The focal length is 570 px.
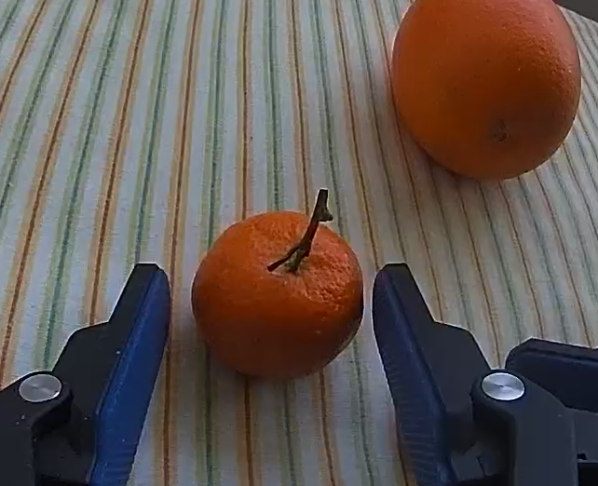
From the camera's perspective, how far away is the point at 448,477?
74 millimetres

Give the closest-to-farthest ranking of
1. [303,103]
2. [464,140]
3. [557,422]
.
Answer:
[557,422], [464,140], [303,103]

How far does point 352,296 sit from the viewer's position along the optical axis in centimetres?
12.0

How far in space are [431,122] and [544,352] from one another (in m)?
0.074

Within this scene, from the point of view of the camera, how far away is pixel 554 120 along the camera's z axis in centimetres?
15.7

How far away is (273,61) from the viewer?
0.186 metres

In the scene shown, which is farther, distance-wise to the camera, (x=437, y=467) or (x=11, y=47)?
(x=11, y=47)

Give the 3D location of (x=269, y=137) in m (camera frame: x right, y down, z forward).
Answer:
(-0.009, -0.031, 0.169)

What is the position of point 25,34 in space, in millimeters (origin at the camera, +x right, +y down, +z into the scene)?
(-87, -63, 158)

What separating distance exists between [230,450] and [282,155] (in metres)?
0.087

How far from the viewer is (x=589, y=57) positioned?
26.2cm

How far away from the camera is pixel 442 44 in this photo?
15.4 cm

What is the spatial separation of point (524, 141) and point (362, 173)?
0.050 m

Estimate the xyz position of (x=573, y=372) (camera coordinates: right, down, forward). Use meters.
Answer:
(0.069, 0.036, 0.133)

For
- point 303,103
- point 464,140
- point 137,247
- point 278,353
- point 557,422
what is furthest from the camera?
point 303,103

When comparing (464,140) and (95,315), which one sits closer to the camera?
(95,315)

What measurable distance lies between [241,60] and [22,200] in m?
0.088

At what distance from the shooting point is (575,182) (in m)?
0.203

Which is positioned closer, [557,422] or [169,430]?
[557,422]

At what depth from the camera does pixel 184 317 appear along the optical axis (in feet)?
0.437

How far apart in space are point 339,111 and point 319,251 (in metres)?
0.079

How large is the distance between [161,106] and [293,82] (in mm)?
47

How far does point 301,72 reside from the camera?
18.8 centimetres
